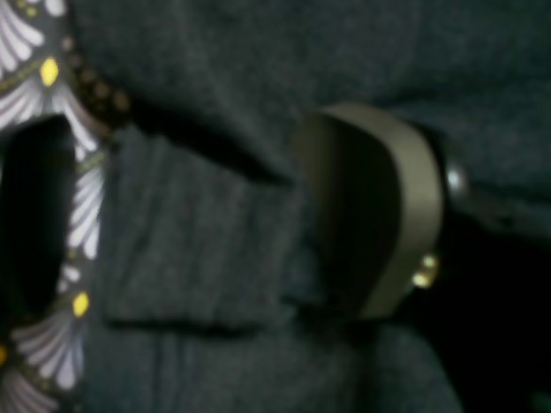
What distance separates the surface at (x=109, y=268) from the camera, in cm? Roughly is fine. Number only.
10
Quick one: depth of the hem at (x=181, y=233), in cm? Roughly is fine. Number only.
10
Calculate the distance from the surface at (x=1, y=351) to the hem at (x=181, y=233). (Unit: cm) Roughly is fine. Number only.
7
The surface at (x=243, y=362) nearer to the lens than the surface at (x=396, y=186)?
No
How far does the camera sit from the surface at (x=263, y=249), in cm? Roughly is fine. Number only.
10
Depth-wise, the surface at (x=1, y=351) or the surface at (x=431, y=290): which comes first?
surface at (x=431, y=290)
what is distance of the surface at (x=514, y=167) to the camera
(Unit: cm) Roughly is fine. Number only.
11
